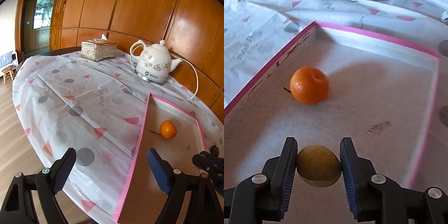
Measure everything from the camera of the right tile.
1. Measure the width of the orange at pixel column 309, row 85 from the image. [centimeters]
For the orange at pixel column 309, row 85, the width is 4.0 centimeters.
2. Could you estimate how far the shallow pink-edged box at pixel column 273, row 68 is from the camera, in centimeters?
The estimated depth of the shallow pink-edged box at pixel column 273, row 68 from the camera is 22.8 centimeters.
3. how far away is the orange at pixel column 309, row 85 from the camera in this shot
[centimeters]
Seen from the camera, the orange at pixel column 309, row 85 lies at a depth of 18.4 centimeters.
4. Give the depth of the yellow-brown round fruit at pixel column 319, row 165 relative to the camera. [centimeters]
From where the picture was taken, the yellow-brown round fruit at pixel column 319, row 165 is about 10.3 centimeters away.
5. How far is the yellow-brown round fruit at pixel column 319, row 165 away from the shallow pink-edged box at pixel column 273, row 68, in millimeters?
The distance of the yellow-brown round fruit at pixel column 319, row 165 from the shallow pink-edged box at pixel column 273, row 68 is about 154 millimeters.
